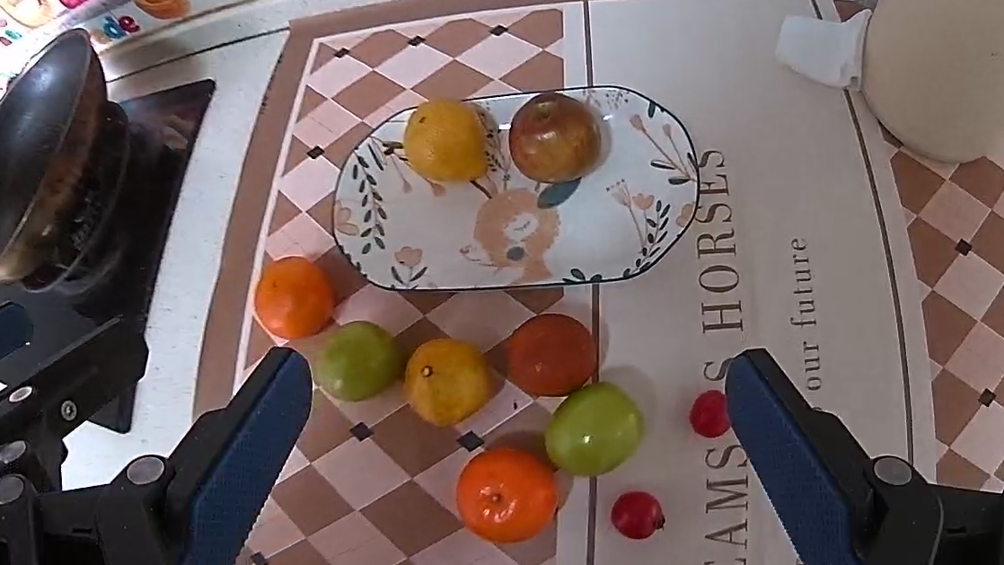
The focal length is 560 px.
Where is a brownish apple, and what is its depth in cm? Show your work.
Location: (555, 137)
Edges: (508, 138), (602, 138)
Apparent span = 602 - 508 = 94 px
Real span ≈ 6.3 cm
Distance = focal length * real span / apparent span = 560 * 6.3 / 94 = 37.5 cm
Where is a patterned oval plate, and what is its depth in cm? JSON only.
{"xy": [610, 237], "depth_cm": 38.1}
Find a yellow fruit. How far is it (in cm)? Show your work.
Location: (445, 140)
Edges: (402, 141), (487, 141)
Apparent span = 487 - 402 = 85 px
Real span ≈ 6.0 cm
Distance = focal length * real span / apparent span = 560 * 6.0 / 85 = 39.5 cm
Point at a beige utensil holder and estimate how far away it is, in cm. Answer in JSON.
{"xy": [969, 39], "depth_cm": 26.0}
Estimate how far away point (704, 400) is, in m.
0.313
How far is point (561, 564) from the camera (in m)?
0.299
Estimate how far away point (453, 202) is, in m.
0.419
